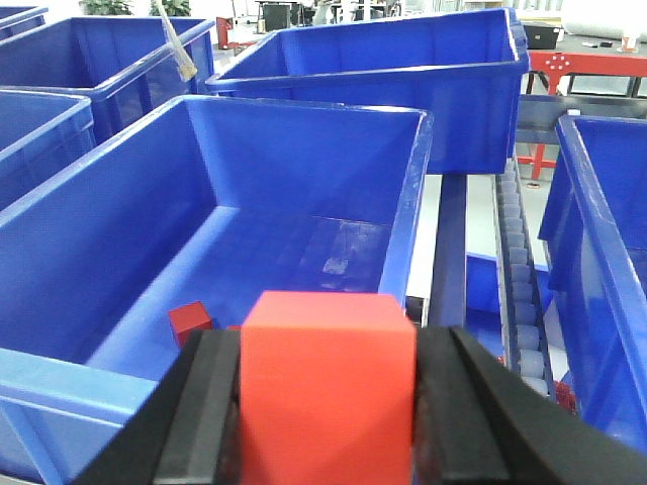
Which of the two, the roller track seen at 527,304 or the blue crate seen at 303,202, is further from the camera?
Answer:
The blue crate
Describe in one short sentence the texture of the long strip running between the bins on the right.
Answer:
It's ridged, with a row of closely spaced grey rollers or segments along its length.
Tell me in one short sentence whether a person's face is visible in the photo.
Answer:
No, there's no face visible in the photo.
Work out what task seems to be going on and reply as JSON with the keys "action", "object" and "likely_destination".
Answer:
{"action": "moving a held object", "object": "red block", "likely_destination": "blue bin"}
